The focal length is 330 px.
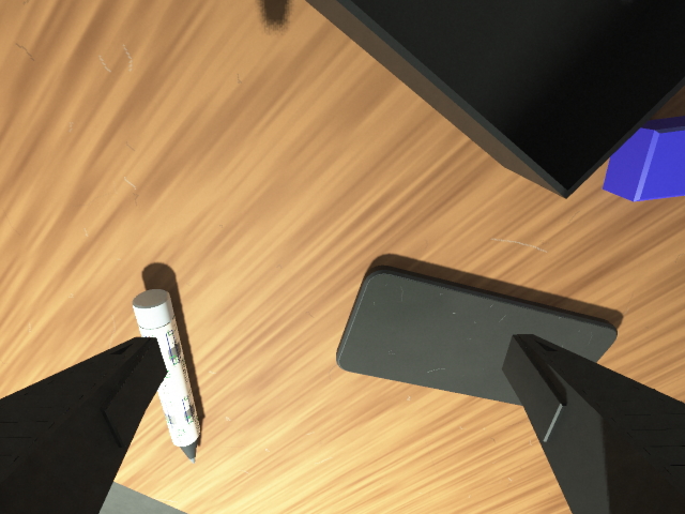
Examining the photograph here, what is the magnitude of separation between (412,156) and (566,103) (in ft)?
0.215

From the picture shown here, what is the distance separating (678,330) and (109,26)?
340 mm

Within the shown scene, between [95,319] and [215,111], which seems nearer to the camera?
[215,111]

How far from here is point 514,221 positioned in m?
0.172

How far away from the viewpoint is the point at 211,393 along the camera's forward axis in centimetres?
22.8

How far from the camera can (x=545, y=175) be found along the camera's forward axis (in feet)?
0.365

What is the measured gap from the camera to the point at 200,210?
0.547 feet

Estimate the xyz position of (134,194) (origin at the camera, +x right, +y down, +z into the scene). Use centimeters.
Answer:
(-10.2, -3.1, 16.3)

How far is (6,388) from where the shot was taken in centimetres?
22.3

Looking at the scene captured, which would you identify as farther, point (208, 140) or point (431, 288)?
point (431, 288)

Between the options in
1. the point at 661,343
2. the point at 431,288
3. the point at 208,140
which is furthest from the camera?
the point at 661,343

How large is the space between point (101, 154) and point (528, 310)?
23.3cm

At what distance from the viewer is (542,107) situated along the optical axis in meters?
0.144

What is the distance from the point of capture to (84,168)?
0.156 m

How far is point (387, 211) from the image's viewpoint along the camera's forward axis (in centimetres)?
16.8

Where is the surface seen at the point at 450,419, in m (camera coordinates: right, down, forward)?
(0.079, 0.119, 0.244)

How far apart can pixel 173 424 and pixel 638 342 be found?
303 mm
